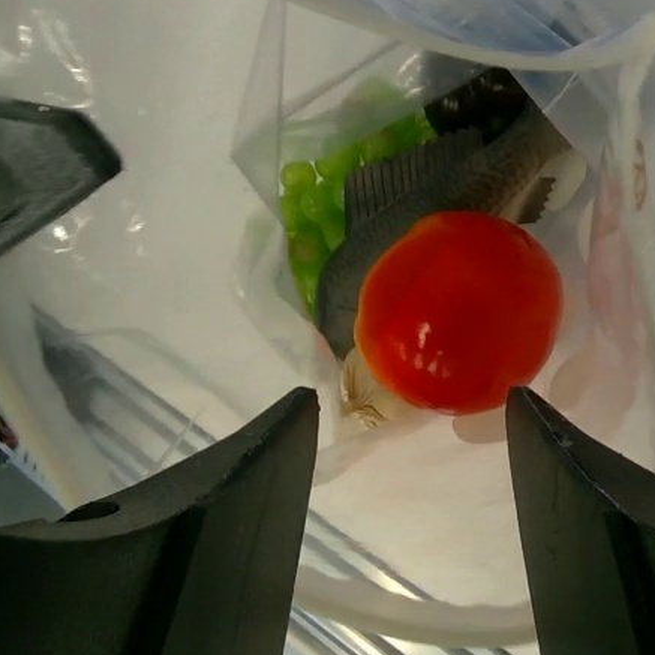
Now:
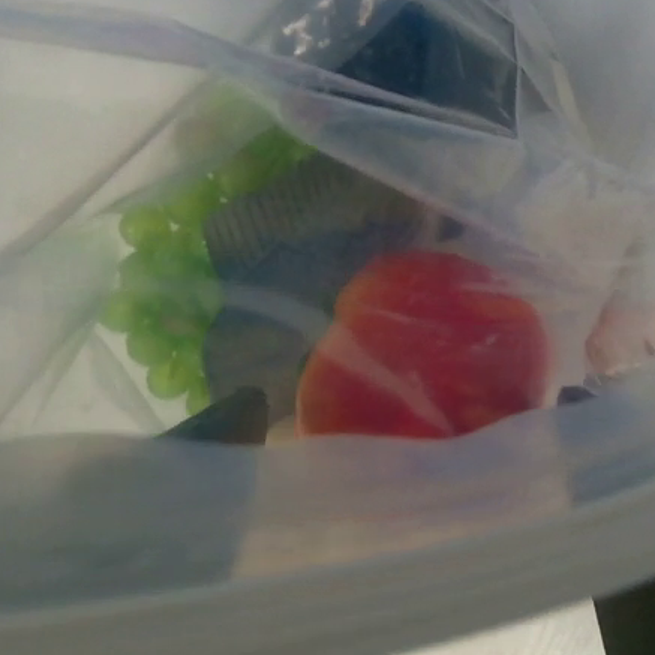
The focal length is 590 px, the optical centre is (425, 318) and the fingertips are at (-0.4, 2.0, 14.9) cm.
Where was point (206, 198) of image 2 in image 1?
[350, 160]
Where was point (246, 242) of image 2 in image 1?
[374, 195]
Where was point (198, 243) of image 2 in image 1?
[338, 193]
